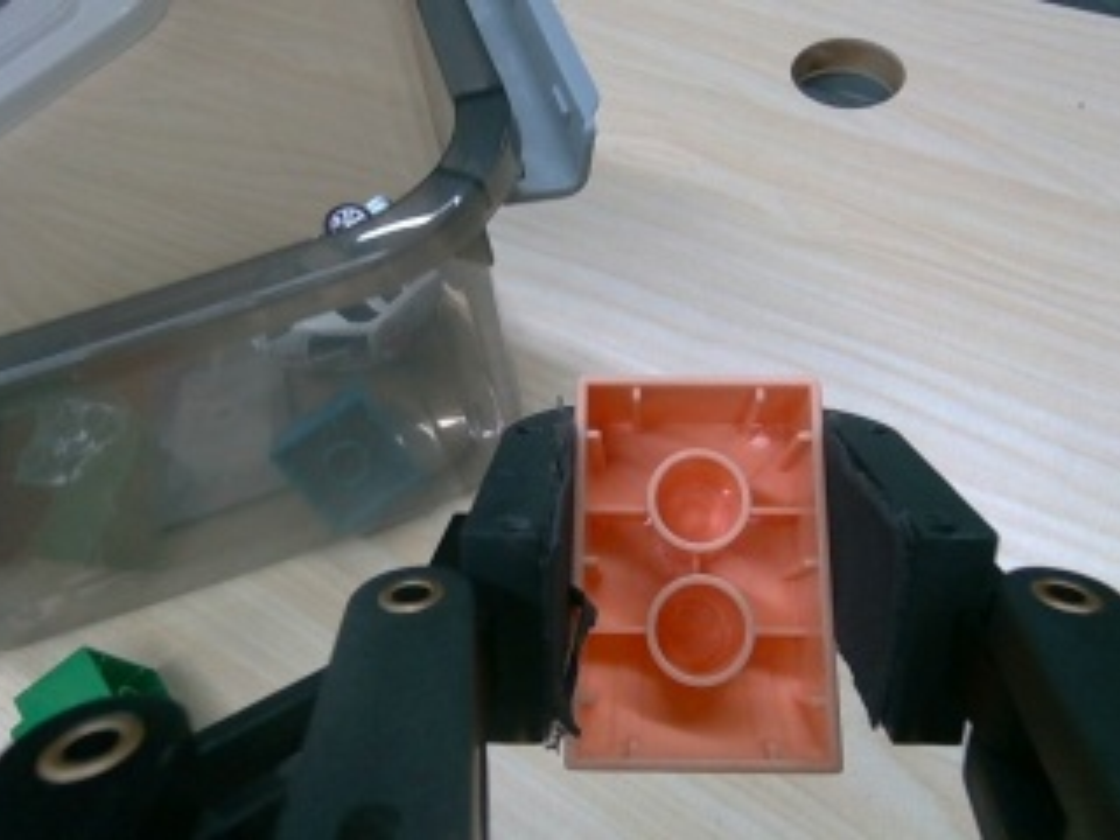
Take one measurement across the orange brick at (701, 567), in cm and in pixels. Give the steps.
Real size ≈ 4.6 cm
Opposite edges: (701, 383), (701, 768)
Size in pixels = 768 - 383 = 385 px
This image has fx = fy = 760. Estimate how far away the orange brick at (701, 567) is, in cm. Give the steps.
Depth = focal length × real size / size in pixels = 760 × 4.6 / 385 = 9.1 cm
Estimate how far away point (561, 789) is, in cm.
20.2
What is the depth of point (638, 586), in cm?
9.4
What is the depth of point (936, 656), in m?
0.07
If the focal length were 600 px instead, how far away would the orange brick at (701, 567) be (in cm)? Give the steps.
Depth = focal length × real size / size in pixels = 600 × 4.6 / 385 = 7.2 cm
